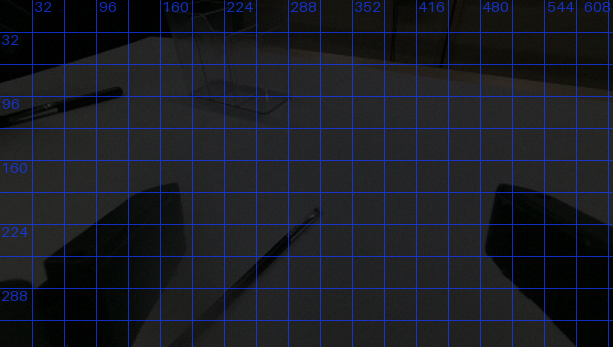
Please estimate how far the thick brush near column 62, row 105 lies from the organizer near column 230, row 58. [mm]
222
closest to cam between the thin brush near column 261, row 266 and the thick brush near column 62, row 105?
thin brush
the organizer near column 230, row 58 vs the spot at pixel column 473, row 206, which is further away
organizer near column 230, row 58
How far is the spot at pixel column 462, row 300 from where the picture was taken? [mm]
169
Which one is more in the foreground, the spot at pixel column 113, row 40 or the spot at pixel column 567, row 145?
spot at pixel column 567, row 145
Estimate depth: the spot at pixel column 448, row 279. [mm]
180
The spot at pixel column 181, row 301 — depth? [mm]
176
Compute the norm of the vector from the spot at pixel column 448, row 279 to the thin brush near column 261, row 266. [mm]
110
